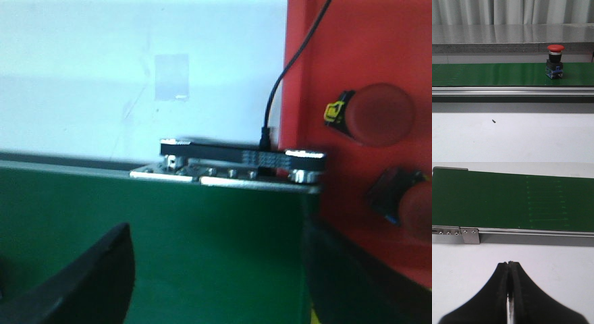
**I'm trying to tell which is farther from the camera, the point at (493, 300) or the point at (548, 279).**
the point at (548, 279)

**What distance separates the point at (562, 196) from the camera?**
about 0.369 m

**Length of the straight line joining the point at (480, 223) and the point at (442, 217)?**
about 0.075 m

